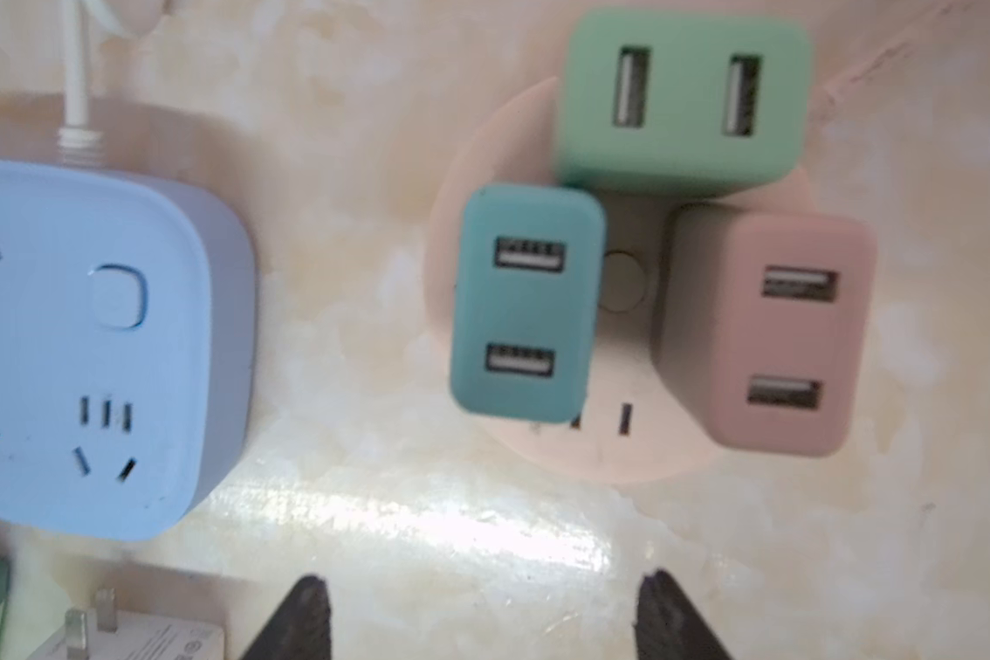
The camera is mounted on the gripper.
Is it true that the round pink socket is closer to the camera than the pink plug at pixel (767, 332)?
(A) yes
(B) no
-> (B) no
If a grayscale depth render shows close things white and distant things black, which would be whiter, the pink plug at pixel (767, 332) or the round pink socket?
(A) the round pink socket
(B) the pink plug
-> (B) the pink plug
If the picture loses rows of pixels from its bottom, does the round pink socket outlast the pink plug at pixel (767, 332)?
(A) yes
(B) no
-> (B) no
If you cropped rows off the bottom of the photo one at a time, which of the light-green plug at pixel (680, 100) or the round pink socket would disappear first?
(A) the light-green plug
(B) the round pink socket
-> (B) the round pink socket
Would it be wrong to deny that the pink plug at pixel (767, 332) is to the left of the round pink socket, from the camera's perspective?
(A) no
(B) yes
-> (A) no
If the pink plug at pixel (767, 332) were slid right in the camera's view with the gripper held still, would the two get closer?
(A) no
(B) yes
-> (A) no
